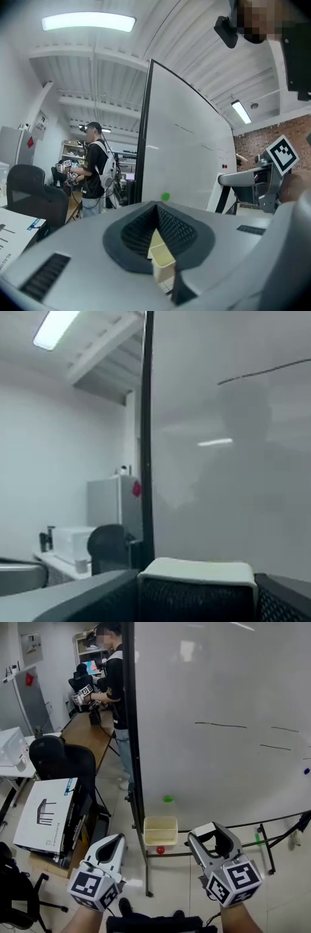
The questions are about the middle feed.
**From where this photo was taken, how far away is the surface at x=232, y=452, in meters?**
0.239m.

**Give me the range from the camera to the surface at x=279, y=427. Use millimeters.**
204mm.

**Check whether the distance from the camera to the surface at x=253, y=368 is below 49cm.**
Yes.

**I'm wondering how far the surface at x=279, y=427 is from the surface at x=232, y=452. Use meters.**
0.065m.

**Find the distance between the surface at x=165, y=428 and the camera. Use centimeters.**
31.3cm.

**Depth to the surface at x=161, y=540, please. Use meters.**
0.291m.

